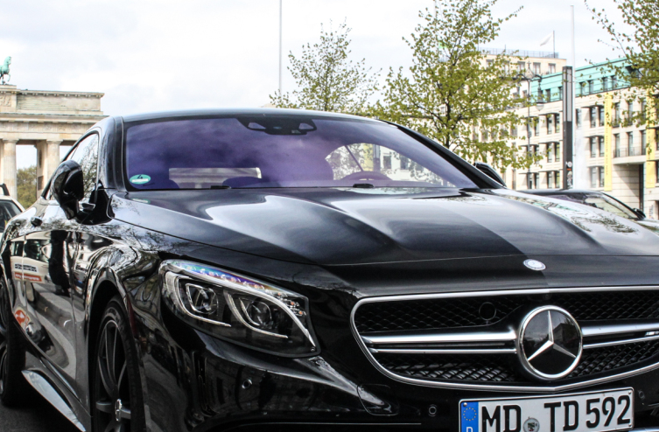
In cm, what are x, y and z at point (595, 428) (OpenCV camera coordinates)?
(76, 61, 331)

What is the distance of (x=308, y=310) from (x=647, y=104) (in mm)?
25853

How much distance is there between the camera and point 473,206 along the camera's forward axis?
13.3ft

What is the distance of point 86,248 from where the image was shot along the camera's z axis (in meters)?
4.41

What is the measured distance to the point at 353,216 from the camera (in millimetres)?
3735

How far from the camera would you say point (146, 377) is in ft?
11.4

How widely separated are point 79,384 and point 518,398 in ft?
6.37

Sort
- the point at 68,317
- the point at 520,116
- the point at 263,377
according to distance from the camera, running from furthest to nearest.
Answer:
the point at 520,116 > the point at 68,317 > the point at 263,377

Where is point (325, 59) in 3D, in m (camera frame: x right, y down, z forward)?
(-0.15, -6.52, 48.37)

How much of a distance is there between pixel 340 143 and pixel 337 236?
160 centimetres

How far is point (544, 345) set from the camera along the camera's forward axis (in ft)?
10.7

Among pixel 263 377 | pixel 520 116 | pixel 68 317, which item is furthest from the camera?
pixel 520 116

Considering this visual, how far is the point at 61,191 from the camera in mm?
4863

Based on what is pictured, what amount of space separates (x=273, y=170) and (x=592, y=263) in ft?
5.26

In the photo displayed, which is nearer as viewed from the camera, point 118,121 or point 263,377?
point 263,377

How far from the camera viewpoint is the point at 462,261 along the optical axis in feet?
11.0

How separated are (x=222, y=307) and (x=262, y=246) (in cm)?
25

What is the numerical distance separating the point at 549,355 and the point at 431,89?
34903 millimetres

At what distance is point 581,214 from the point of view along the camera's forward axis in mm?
4093

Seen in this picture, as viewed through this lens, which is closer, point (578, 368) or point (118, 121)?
point (578, 368)

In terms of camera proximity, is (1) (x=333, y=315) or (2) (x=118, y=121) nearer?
(1) (x=333, y=315)

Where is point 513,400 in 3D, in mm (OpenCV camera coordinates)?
(511, 512, 3216)

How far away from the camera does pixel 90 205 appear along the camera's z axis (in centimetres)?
454
